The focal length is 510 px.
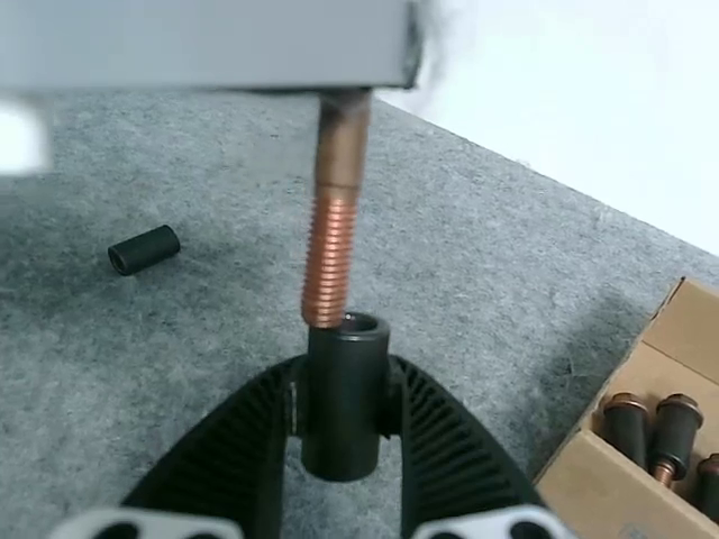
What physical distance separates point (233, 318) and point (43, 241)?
12.1 cm

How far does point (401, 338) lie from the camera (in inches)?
10.88

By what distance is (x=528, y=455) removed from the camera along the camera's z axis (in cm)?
23.4

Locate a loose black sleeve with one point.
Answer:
(144, 250)

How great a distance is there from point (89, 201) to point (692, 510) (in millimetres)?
345

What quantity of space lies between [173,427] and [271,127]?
29.5 cm

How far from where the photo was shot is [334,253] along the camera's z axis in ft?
0.351

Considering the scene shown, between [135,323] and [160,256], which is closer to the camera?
[135,323]

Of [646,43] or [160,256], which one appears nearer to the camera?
[160,256]

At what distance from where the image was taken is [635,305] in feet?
1.107

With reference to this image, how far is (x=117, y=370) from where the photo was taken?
0.230 m

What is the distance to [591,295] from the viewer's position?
337mm

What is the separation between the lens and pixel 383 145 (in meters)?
0.451

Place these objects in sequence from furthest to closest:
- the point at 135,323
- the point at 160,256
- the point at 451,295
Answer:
the point at 451,295
the point at 160,256
the point at 135,323

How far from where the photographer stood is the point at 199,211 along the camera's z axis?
0.331m

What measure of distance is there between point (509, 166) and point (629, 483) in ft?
1.090

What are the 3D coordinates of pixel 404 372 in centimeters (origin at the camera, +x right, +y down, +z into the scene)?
(0.8, 2.4, 12.0)

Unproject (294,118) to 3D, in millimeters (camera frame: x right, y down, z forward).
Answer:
(-71, -138, 461)
